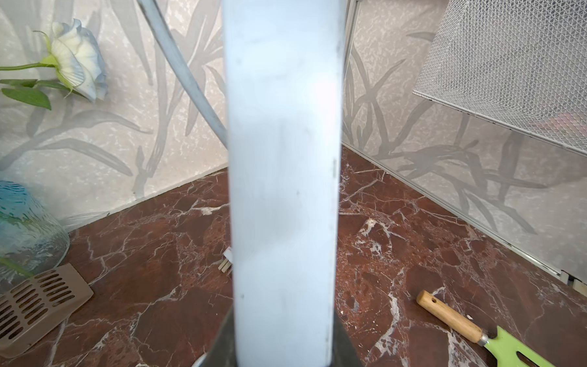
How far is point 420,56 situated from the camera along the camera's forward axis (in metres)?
0.536

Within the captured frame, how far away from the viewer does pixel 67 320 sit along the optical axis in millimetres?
292

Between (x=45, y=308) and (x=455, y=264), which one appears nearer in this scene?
(x=45, y=308)

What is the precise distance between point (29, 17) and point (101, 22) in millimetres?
76

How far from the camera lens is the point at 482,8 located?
16.15 inches

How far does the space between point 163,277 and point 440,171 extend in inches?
26.33

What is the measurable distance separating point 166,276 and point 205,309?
8.8 cm

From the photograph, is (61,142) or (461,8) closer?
(61,142)

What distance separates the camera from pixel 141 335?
0.291m

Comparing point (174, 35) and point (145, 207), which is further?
point (145, 207)

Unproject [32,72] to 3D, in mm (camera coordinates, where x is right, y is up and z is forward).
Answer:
(-369, 147, 294)

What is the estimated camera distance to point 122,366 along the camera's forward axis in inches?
10.45

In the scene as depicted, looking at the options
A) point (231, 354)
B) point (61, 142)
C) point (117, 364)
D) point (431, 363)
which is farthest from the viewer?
point (61, 142)

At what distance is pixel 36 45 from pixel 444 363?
68.9 centimetres

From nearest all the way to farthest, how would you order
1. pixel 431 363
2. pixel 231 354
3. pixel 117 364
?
pixel 231 354, pixel 117 364, pixel 431 363

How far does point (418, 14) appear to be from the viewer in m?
0.509

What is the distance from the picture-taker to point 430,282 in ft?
1.270

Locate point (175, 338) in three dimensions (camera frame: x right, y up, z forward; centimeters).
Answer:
(-16.2, -19.8, 29.2)

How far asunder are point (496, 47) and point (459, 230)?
1.103ft

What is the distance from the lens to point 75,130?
355 millimetres

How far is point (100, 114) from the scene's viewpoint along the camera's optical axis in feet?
1.206

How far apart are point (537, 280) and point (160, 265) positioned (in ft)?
2.178

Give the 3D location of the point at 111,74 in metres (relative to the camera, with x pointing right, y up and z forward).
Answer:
(-0.303, 0.170, 0.353)
